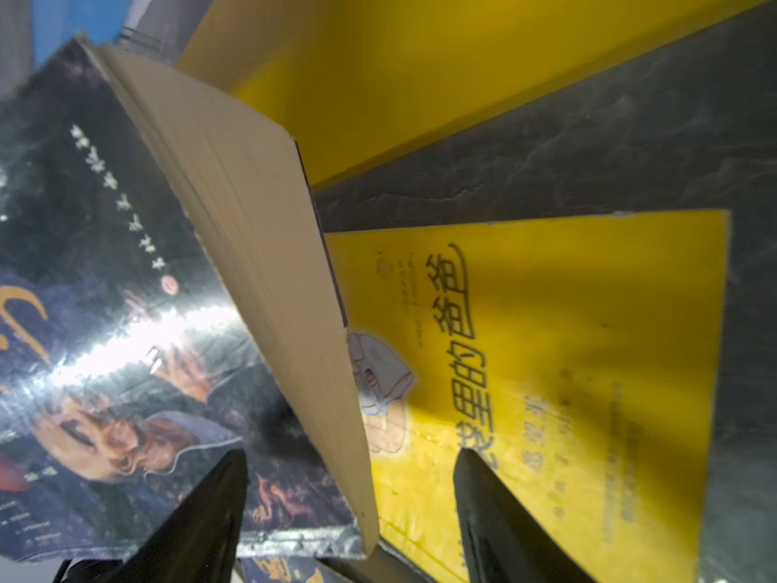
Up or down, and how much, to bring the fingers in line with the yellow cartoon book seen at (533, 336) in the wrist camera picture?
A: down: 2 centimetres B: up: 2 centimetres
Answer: B
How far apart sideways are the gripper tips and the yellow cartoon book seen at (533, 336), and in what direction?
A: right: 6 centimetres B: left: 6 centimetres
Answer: A
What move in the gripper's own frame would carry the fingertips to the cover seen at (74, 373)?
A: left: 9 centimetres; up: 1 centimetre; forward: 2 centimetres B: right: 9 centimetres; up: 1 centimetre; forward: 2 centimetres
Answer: A
